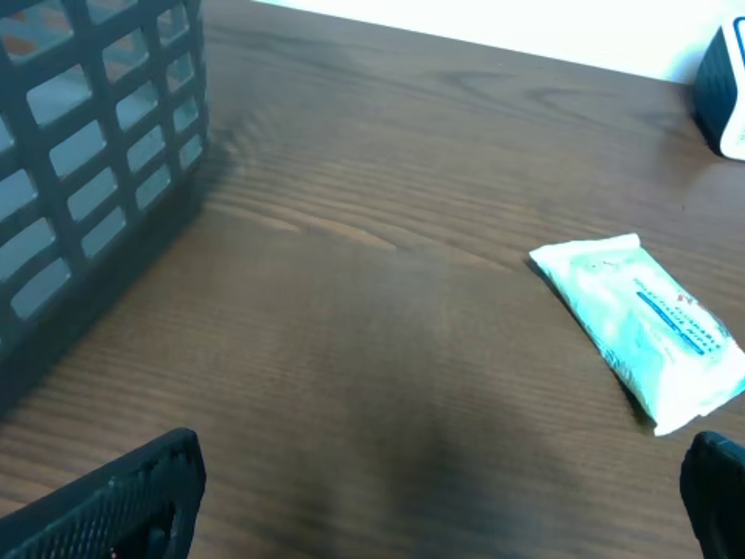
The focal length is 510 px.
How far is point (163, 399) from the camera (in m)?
0.23
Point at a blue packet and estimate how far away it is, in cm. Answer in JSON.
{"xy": [675, 357], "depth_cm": 24.8}
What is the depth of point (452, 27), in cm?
55.3
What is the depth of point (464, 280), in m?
0.31
